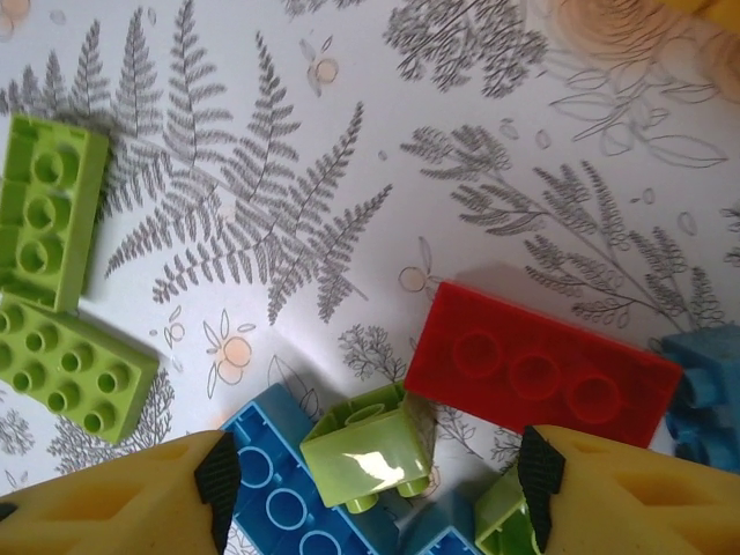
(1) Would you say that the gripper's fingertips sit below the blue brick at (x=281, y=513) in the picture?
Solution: No
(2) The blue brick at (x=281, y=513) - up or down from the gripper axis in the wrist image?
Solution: Down
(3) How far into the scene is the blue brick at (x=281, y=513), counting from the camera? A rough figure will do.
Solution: 14 cm
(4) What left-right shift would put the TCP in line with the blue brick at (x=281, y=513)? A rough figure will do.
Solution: Left by 3 cm
